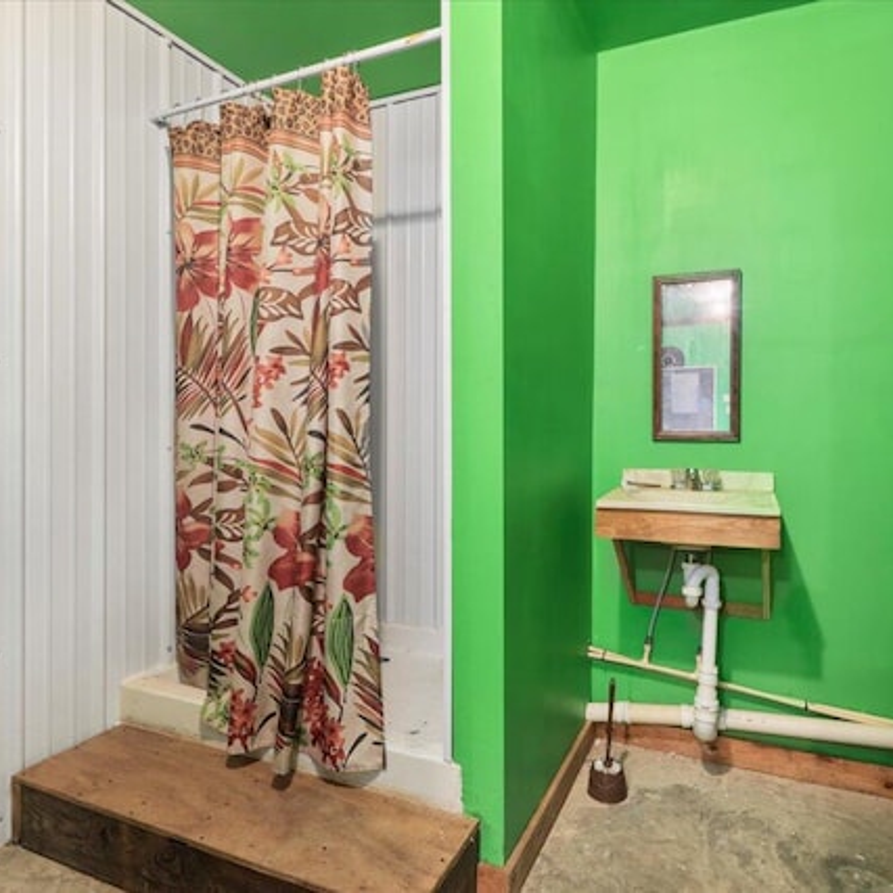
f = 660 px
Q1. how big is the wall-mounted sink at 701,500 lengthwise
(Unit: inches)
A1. That's around 19.6 inches.

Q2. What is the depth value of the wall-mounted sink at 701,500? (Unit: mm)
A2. 1815 millimetres.

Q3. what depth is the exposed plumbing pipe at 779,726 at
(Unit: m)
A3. 1.923 metres, roughly.

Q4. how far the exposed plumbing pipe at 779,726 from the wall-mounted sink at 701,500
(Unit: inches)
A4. Approximately 28.6 inches.

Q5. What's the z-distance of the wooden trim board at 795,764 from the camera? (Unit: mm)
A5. I'd estimate 1933 millimetres.

